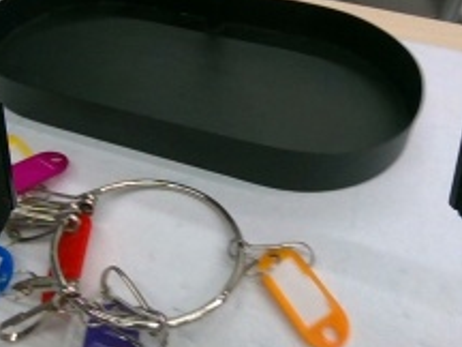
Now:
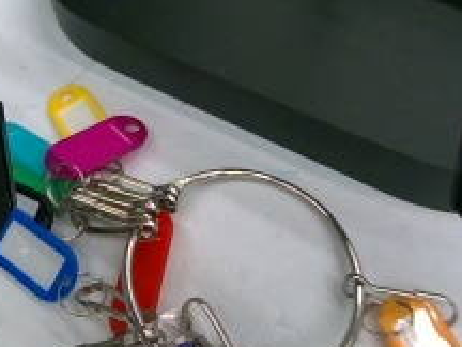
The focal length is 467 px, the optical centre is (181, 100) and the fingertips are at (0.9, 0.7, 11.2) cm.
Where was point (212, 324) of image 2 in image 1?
[124, 280]
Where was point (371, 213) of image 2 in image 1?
[250, 200]
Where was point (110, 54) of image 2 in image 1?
[38, 110]
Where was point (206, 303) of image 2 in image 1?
[121, 271]
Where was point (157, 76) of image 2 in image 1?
[78, 121]
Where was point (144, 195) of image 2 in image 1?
[67, 203]
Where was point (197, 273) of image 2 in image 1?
[115, 259]
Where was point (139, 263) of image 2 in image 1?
[64, 248]
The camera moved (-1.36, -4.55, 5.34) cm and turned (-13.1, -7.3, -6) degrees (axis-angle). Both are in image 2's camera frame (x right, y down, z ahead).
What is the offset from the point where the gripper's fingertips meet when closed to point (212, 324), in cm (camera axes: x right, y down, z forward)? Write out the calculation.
Match in image 1: (124, 280)
Lens distortion: small
Corrected for the turn = (124, 280) rotated by (13.1, 7.3, 6) degrees = (174, 161)
Disparity in y = 161 - 324 = -163 px
Pixels from centre = 161 - 100 = 61 px
Depth = (focal length * move down - pixels from centre * move ahead) / disparity = (467 * (-4.55) - 61 * 5.34) / (-163) = (-2124.85 - 325.74) / (-163) = -2450.59 / (-163) = 15.0 cm
Right of the camera = (x - centre x) * depth / focal length = (212 - 181) * 15.0 / 467 = 1.0 cm
Down from the camera = (y - centre y) * depth / focal length = (324 - 100) * 15.0 / 467 = 7.2 cm
From the fingertips = (right, down, depth) - fingertips = (1.0, 7.2, 15.0) - (0.9, 0.7, 11.2) = (0.1, 6.5, 3.8) cm
Between the fingers? no
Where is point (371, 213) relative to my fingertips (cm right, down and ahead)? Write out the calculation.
Match in image 1: (250, 200)
Lens distortion: small
Corrected for the turn = (250, 200) rotated by (13.1, 7.3, 6) degrees = (305, 103)
Disparity in y = 103 - 213 = -110 px
Pixels from centre = 103 - 100 = 3 px
Depth = (focal length * move down - pixels from centre * move ahead) / disparity = (467 * (-4.55) - 3 * 5.34) / (-110) = (-2124.85 - 16.02) / (-110) = -2140.87 / (-110) = 19.5 cm
Right of the camera = (x - centre x) * depth / focal length = (371 - 181) * 19.5 / 467 = 7.9 cm
Down from the camera = (y - centre y) * depth / focal length = (213 - 100) * 19.5 / 467 = 4.7 cm
From the fingertips = (right, down, depth) - fingertips = (7.9, 4.7, 19.5) - (0.9, 0.7, 11.2) = (7.0, 4.0, 8.3) cm
Between the fingers? no
